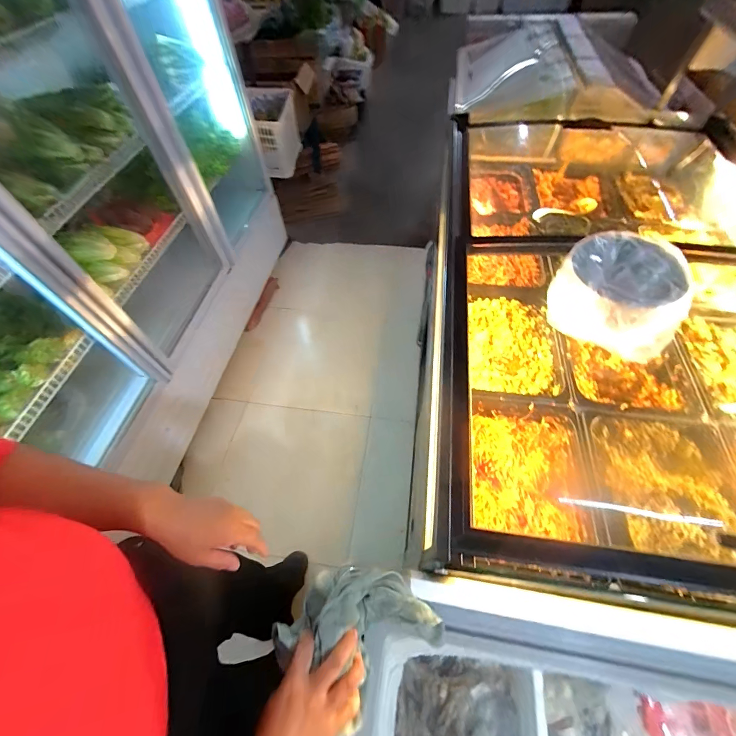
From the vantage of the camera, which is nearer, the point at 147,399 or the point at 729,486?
the point at 729,486

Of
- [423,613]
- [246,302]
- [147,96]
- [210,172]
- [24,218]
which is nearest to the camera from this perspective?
[423,613]

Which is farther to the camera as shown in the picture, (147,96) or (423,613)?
(147,96)

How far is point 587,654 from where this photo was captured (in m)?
0.458

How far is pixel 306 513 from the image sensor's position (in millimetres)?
1302

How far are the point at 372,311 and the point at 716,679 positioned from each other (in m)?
1.847

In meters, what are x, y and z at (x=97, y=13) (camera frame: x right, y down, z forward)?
(-0.748, -0.978, 0.921)

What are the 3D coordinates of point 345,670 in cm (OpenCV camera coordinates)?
(-2.8, 37.4, 41.1)

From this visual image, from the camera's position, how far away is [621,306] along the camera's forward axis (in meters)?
0.518

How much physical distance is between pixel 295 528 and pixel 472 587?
0.926 metres

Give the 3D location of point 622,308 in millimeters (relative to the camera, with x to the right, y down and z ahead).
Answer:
(396, -92, 519)

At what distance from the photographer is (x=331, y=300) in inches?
82.79

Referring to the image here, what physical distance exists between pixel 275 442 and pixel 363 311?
100.3 cm

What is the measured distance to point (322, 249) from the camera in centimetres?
225.3

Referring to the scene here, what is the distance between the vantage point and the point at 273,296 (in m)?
2.022

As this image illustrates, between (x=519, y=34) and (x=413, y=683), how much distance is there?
2.154 m

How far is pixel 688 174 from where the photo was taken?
107.6 cm

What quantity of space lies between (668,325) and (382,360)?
58.80 inches

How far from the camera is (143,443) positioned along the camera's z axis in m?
1.203

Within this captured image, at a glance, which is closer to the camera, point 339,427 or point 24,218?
point 24,218

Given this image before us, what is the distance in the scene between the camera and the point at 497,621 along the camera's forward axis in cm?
47.5

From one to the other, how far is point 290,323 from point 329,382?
0.429 meters

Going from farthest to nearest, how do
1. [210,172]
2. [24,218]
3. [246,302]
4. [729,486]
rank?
[246,302]
[210,172]
[24,218]
[729,486]
